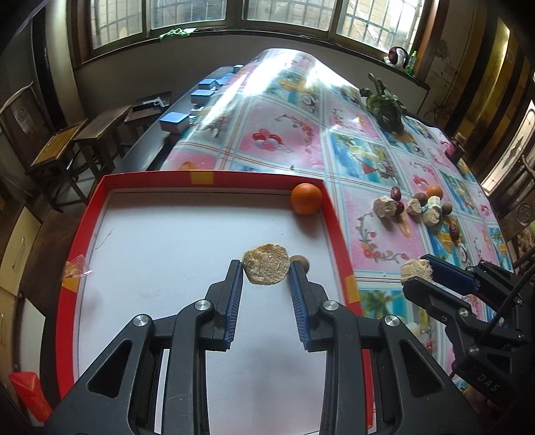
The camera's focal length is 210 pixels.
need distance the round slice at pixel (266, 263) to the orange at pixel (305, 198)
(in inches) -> Somewhere around 4.3 inches.
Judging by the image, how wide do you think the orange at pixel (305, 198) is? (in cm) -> Close to 3.4 centimetres.
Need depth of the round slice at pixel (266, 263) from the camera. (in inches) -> The round slice at pixel (266, 263) sits about 4.7 inches away.
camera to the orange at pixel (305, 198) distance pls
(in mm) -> 208 millimetres or so.
